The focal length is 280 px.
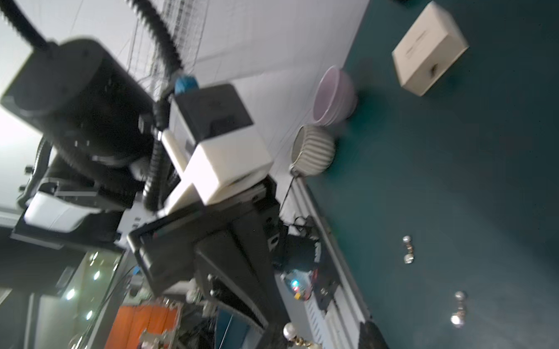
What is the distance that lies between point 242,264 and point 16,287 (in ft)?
3.043

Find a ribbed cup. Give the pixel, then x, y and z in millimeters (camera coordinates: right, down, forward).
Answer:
(313, 151), at (73, -43, 566)

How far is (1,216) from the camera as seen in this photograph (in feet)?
2.421

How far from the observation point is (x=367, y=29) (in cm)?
59.8

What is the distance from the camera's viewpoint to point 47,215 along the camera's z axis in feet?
1.247

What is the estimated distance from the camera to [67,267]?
0.827 m

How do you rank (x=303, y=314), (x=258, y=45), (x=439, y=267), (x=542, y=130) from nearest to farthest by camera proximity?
(x=542, y=130)
(x=439, y=267)
(x=303, y=314)
(x=258, y=45)

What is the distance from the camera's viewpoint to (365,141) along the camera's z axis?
478 millimetres

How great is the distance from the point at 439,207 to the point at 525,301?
114mm

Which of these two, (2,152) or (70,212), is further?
(2,152)

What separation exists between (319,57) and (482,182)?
0.531 meters

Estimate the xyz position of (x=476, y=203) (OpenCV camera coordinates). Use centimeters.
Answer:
(19.4, 2.7, 25.6)

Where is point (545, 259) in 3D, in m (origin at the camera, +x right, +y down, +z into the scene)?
(0.204, 0.060, 0.191)

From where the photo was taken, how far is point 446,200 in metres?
0.288

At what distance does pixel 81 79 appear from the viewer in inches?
7.03

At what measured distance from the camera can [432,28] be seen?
0.339m

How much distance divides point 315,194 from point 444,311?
0.369 meters

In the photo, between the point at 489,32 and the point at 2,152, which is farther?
the point at 2,152
